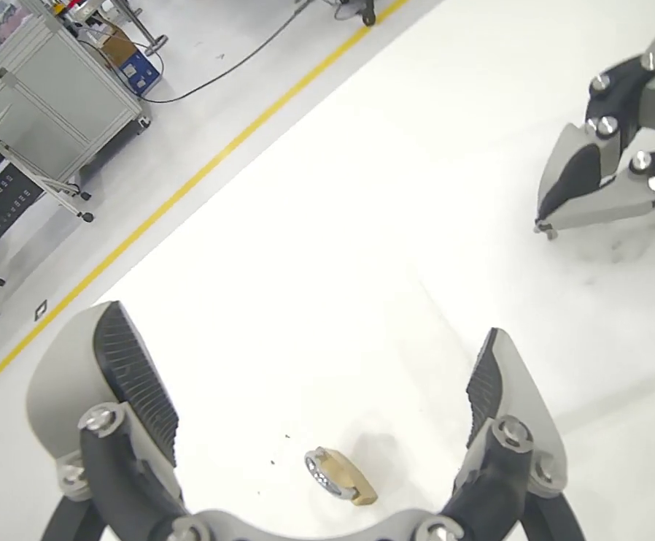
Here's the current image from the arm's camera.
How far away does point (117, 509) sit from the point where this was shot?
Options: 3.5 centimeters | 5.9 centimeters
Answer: 5.9 centimeters
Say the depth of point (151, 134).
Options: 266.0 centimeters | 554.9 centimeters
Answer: 266.0 centimeters
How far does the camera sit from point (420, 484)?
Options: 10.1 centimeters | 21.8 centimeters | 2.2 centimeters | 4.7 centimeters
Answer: 21.8 centimeters
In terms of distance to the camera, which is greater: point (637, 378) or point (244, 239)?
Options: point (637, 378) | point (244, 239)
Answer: point (244, 239)
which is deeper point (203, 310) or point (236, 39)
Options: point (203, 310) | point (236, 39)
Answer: point (236, 39)
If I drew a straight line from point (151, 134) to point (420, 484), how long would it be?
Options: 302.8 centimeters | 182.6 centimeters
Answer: 302.8 centimeters
